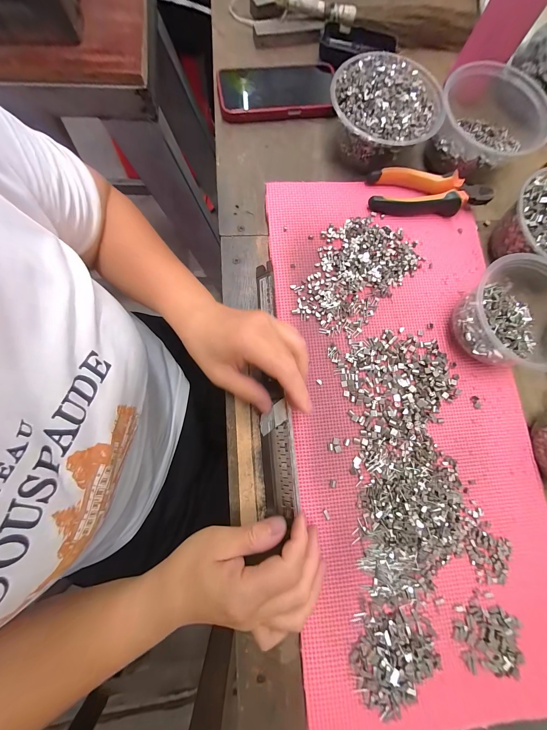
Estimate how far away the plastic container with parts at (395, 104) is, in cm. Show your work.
Edge pixels: (380, 51), (380, 169)
Physical span across the line of sight ~ 14.8 cm
Span in pixels = 169 - 51 = 118 px
Focal length ~ 250 px
Distance = focal length * physical span / span in pixels = 250 * 14.8 / 118 = 31.4 cm
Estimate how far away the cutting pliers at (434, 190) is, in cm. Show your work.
Edge pixels: (371, 196), (492, 198)
Physical span across the line of sight ~ 15.2 cm
Span in pixels = sqrt((492 - 371)**2 + (198 - 196)**2) = 121 px
Distance = focal length * physical span / span in pixels = 250 * 15.2 / 121 = 31.4 cm
